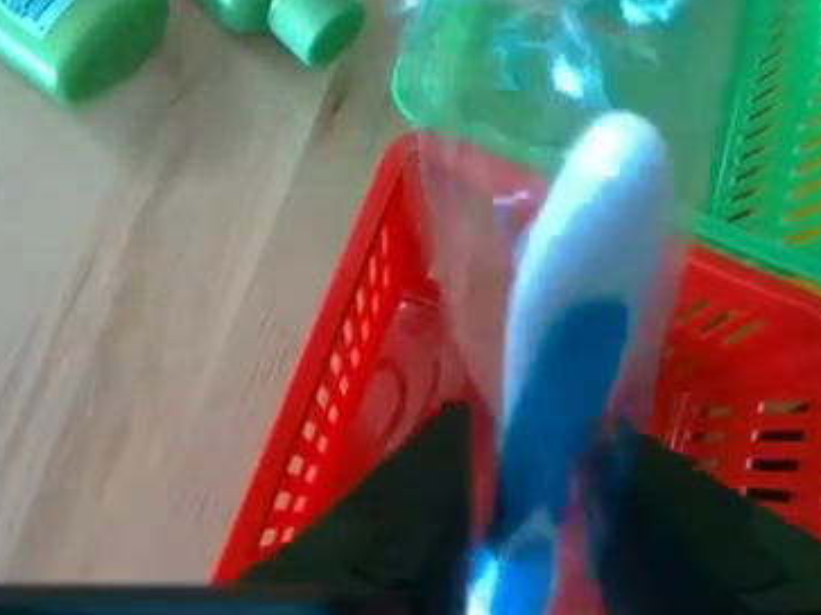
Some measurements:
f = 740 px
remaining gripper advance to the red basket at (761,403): 6.3 centimetres
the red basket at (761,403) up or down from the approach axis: down
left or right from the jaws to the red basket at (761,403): right
